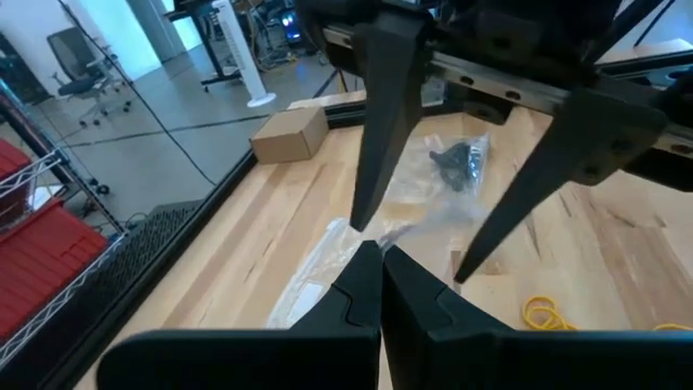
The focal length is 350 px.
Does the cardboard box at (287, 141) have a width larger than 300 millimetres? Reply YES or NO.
NO
